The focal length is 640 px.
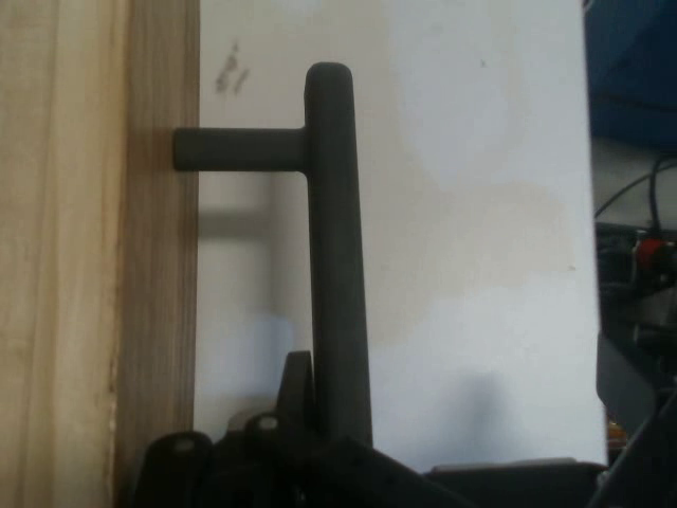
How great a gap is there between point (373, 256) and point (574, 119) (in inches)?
4.45

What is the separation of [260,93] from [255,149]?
0.384 ft

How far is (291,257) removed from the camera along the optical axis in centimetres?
26.3

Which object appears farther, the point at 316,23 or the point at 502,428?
the point at 316,23

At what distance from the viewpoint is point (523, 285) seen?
27.0cm

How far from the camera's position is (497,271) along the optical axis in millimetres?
270

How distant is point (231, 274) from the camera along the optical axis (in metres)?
0.258

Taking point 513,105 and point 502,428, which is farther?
point 513,105

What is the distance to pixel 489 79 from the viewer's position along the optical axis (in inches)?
11.44

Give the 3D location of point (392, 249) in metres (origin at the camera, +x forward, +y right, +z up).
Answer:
(0.268, 0.023, 0.002)

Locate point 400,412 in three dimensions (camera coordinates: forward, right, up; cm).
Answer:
(25.2, 2.4, -6.3)

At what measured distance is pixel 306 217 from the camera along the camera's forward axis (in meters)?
0.269

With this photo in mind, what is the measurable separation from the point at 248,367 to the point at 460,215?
109mm

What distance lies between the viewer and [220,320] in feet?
0.831

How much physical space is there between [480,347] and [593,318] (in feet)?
0.166

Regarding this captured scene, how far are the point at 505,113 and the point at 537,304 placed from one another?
0.086 meters

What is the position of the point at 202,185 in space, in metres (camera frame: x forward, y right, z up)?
(0.267, -0.057, 0.028)

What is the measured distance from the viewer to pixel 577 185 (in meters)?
0.283

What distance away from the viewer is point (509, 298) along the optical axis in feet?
0.878

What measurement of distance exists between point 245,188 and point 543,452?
0.160 meters
